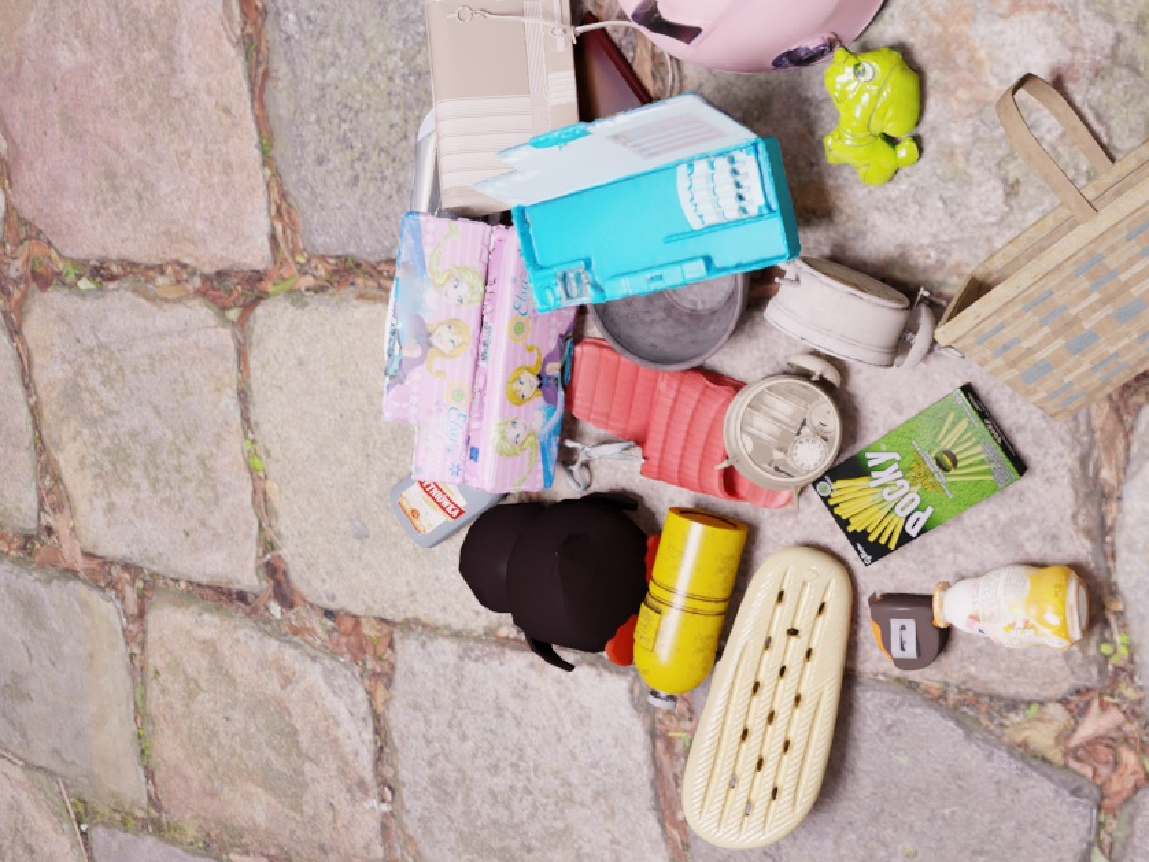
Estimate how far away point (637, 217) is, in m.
0.889
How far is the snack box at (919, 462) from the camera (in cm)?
97.4
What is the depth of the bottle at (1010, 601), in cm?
94.1
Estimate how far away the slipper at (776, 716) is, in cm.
105.7
